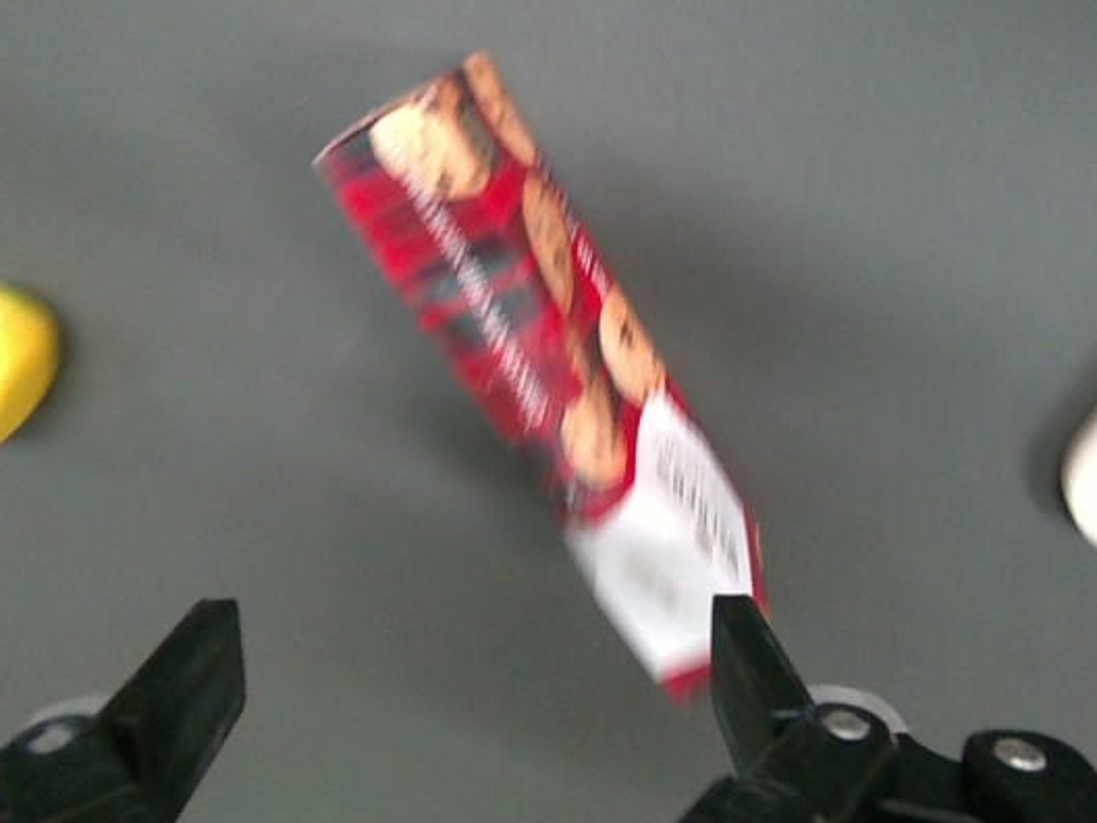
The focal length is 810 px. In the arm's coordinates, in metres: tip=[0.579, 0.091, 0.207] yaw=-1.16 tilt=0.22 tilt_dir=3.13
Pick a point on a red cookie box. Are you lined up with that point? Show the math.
Red cookie box: at (545, 393)
Where the gripper would land: (515, 405)
Error right in the image ≈ 0.009 m
Error up in the image ≈ 0.003 m
Image right, in the arm's axes = (cos(yaw), sin(yaw)) = (cos(-1.16), sin(-1.16)) = (0.399, -0.917)
Image up, in the arm's axes = (-sin(yaw), cos(yaw)) = (0.917, 0.399)
Move = error right * image right + error up * image up = 0.009 * (0.399, -0.917) + 0.003 * (0.917, 0.399) = (0.006, -0.007) m
New position = tip + move = (0.579, 0.091) + (0.006, -0.007) = (0.585, 0.084) m
Length of the move = sqrt(0.006^2 + (-0.007)^2) = 0.009 m
Lined up (within 0.02 m)? 0.009 < 0.02, so yes
